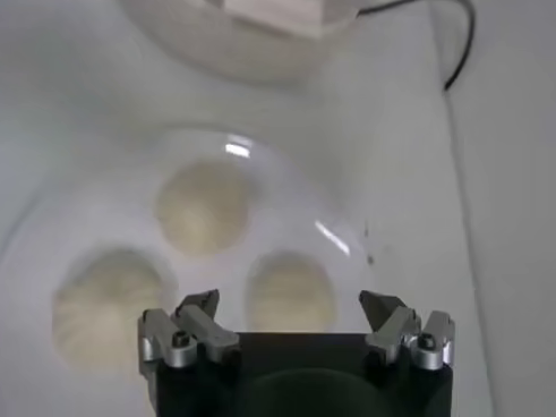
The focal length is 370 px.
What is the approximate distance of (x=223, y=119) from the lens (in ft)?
1.191

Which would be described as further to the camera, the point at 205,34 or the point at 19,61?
the point at 205,34

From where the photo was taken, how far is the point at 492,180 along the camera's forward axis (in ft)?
1.469

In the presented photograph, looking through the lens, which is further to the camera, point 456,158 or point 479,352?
point 456,158

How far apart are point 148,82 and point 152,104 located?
0.024m

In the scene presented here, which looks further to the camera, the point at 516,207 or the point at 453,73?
the point at 453,73

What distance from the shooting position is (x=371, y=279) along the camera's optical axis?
0.371m

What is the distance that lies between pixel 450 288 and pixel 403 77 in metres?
0.254

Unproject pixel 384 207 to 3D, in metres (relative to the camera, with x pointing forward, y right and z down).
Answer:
(0.401, 0.115, -0.001)

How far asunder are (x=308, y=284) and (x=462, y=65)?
0.370 meters

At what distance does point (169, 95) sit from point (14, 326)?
232 millimetres

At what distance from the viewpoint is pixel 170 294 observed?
31.0 centimetres

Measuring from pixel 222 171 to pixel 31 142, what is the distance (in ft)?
0.530

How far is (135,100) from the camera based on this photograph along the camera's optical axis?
1.126 feet

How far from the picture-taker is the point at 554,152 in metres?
0.381

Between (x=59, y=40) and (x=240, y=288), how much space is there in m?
0.280

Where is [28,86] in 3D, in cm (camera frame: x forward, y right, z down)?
(31.6, -21.6, -10.5)

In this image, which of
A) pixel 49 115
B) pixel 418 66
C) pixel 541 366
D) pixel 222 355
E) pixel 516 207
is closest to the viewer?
pixel 222 355

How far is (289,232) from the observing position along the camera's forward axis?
355 millimetres

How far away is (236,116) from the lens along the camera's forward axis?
370mm

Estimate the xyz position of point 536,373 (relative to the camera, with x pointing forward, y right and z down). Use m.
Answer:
(0.364, 0.254, 0.162)

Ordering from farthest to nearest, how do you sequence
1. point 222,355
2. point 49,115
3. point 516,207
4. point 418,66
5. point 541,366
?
1. point 418,66
2. point 516,207
3. point 541,366
4. point 49,115
5. point 222,355

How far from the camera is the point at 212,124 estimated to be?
1.170 feet
